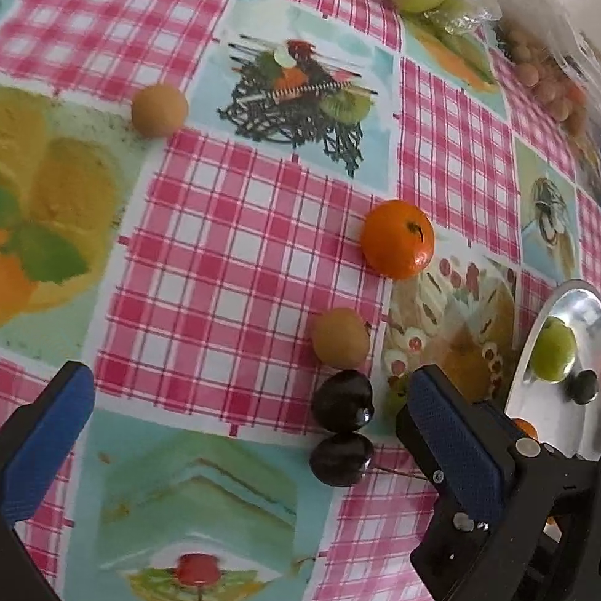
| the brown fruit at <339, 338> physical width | 26 millimetres. |
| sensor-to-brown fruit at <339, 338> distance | 150 millimetres. |
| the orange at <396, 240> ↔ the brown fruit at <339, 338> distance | 51 millimetres. |
